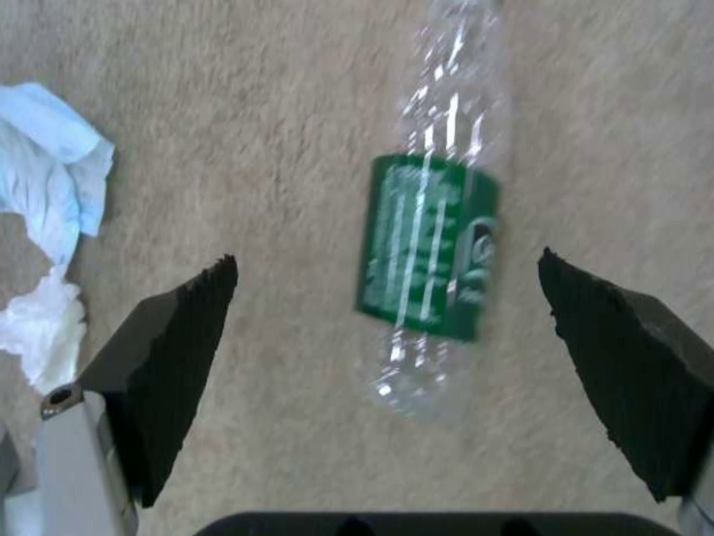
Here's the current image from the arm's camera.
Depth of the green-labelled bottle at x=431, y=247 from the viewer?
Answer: About 15.0 cm.
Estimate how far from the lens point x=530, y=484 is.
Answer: About 18.7 cm.
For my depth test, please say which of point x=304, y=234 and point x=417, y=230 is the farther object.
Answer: Point x=304, y=234.
